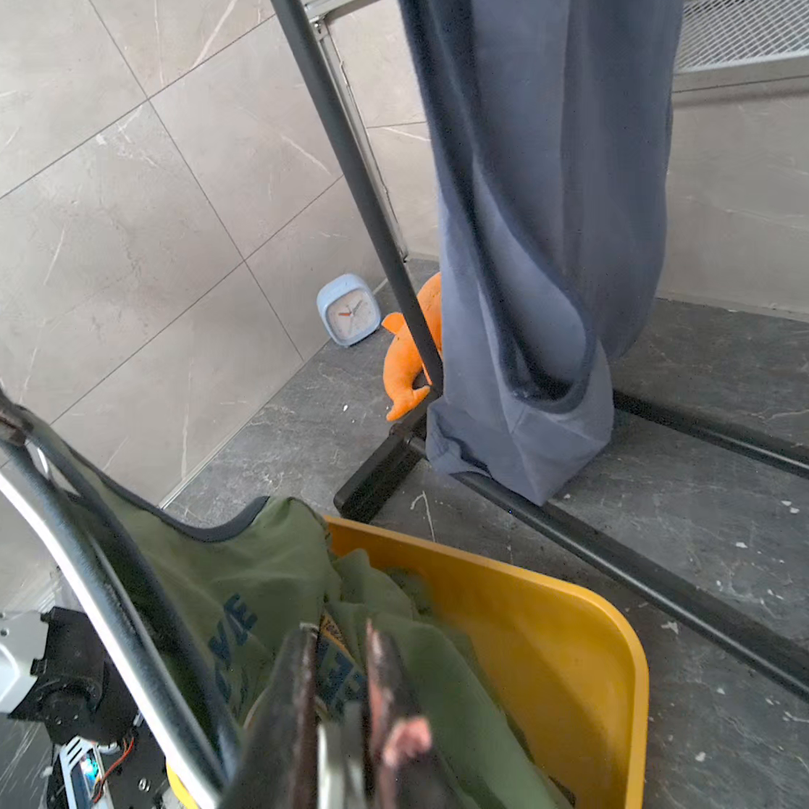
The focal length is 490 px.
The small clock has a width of 3.6 in.
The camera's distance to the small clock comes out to 31.0 in.
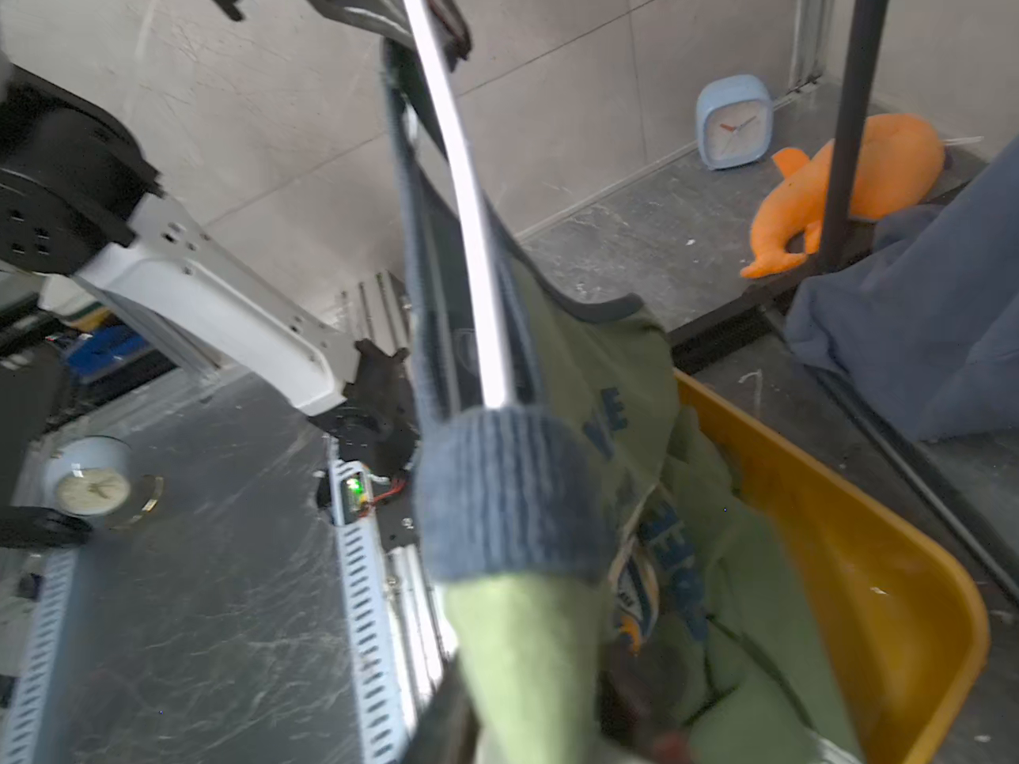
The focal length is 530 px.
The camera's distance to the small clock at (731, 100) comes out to 26.4 in.
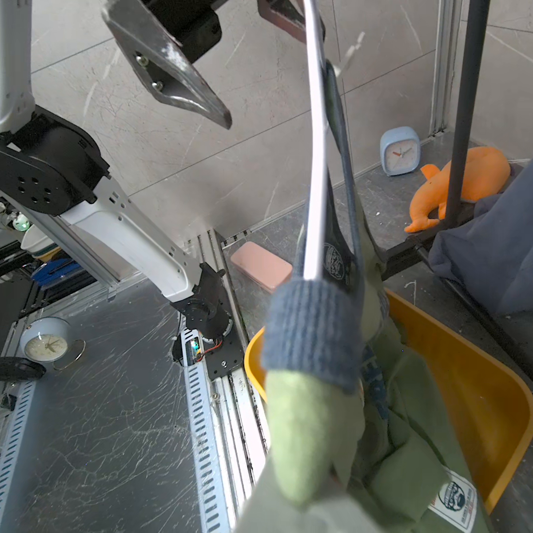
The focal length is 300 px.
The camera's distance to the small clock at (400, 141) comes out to 28.0 in.
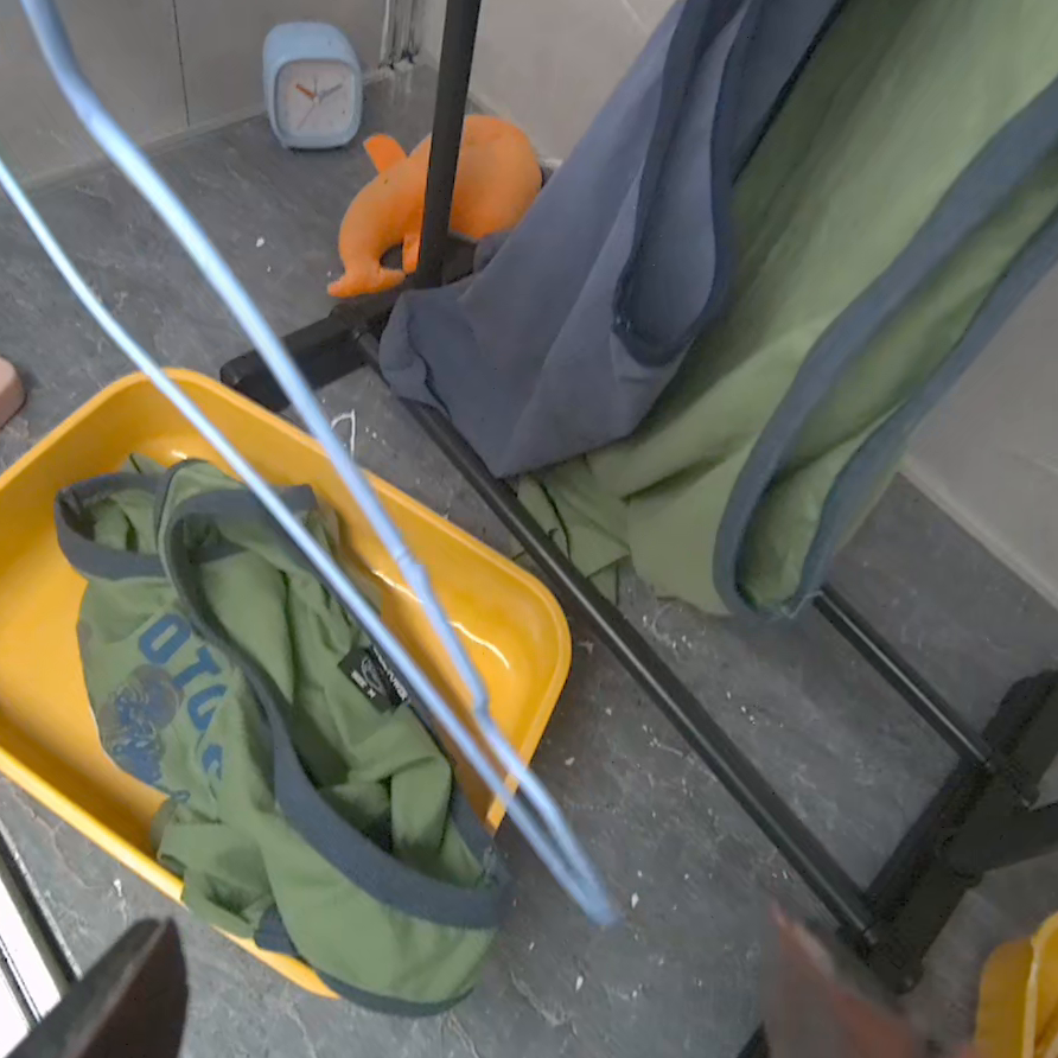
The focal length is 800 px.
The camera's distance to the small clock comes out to 29.8 in.
